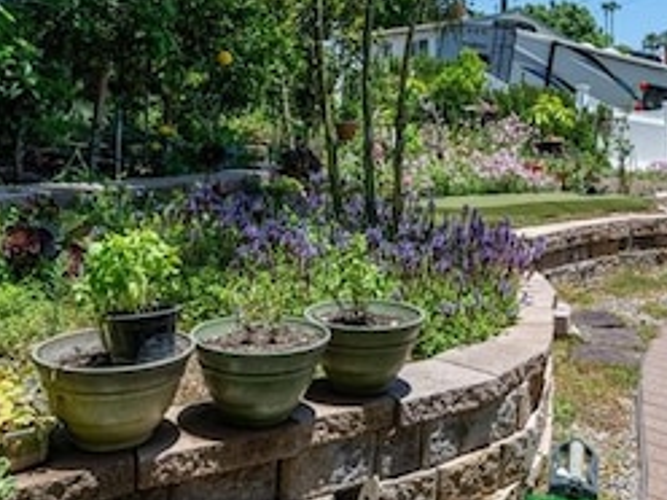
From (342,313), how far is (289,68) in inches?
152

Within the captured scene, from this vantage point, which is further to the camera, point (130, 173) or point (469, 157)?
point (469, 157)

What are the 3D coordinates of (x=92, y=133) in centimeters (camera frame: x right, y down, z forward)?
(-142, -75, 532)

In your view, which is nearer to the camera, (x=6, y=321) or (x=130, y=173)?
(x=6, y=321)

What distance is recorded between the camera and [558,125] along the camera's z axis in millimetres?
11609

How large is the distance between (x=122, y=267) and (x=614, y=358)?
3.44 m

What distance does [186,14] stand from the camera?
5076 millimetres

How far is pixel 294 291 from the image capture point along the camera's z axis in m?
3.36

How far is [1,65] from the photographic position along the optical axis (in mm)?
4342

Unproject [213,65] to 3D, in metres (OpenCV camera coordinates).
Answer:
(-0.74, -1.22, 5.42)

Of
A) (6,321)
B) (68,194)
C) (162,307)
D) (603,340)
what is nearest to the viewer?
(162,307)

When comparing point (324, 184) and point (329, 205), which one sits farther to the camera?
point (324, 184)

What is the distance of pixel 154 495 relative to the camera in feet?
7.70

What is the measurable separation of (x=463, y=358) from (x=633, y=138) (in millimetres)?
12518

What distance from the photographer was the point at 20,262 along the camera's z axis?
12.0ft

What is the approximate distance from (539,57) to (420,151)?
41.2 feet

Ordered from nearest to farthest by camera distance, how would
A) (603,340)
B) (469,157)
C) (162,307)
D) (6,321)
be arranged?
(162,307) < (6,321) < (603,340) < (469,157)

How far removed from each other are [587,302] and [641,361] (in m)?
1.60

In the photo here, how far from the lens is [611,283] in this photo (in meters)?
6.94

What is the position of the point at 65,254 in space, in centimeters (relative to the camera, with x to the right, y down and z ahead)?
(-106, -1, 366)

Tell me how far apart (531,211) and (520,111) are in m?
5.70

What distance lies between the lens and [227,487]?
8.11 ft

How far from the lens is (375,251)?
390cm
